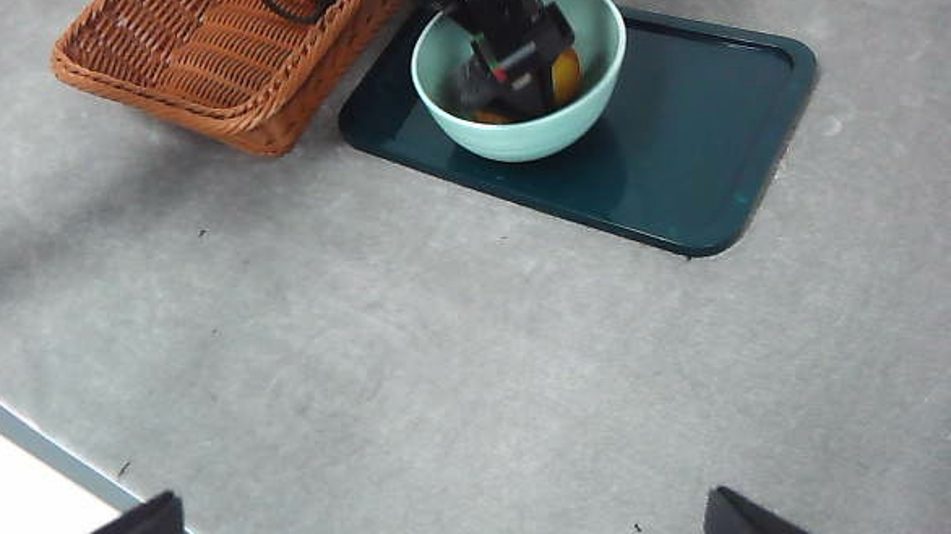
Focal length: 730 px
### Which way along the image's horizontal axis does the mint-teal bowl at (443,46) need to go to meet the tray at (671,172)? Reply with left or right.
right

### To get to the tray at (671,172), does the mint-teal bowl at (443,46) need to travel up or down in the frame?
down

